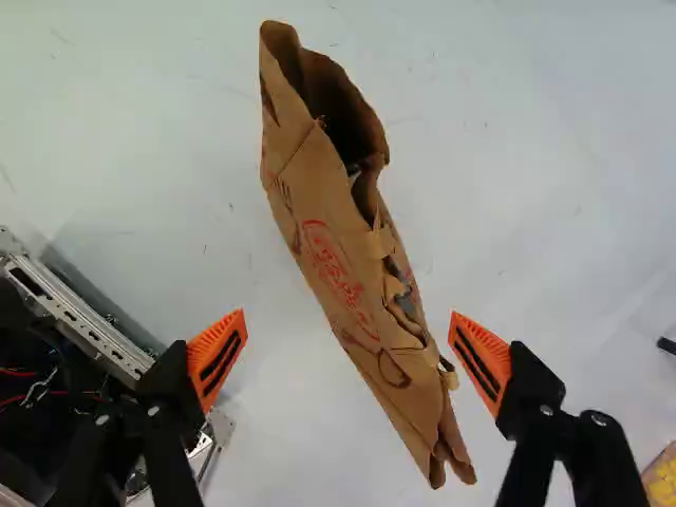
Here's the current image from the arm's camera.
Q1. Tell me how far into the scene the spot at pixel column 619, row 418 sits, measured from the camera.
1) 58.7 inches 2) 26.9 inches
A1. 2

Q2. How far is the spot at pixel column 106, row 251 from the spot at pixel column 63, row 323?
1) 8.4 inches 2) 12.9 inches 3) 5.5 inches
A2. 3

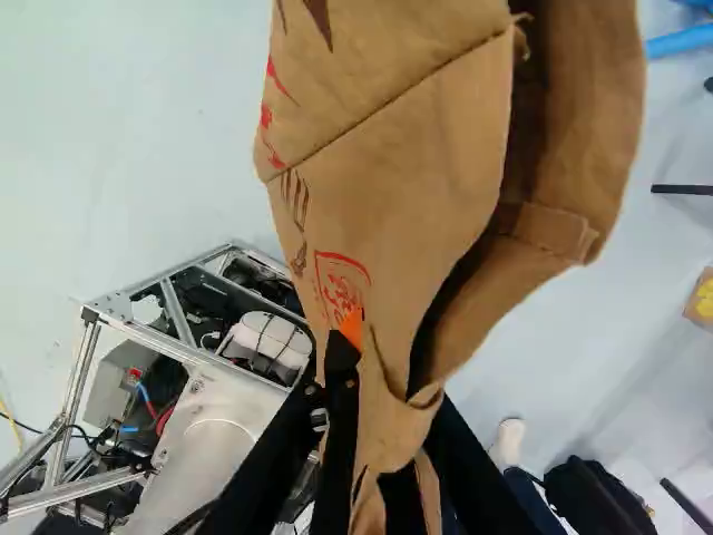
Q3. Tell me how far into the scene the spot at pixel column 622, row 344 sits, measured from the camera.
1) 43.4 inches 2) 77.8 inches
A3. 1

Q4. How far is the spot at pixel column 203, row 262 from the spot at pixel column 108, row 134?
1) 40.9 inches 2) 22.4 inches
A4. 2

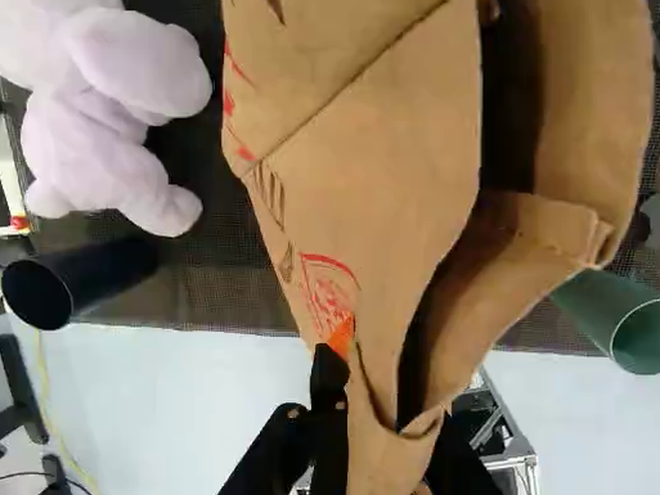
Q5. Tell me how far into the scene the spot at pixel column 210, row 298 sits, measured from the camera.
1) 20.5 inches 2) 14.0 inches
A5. 1

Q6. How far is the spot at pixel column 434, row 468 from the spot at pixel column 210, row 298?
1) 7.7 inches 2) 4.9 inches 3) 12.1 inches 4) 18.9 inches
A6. 4

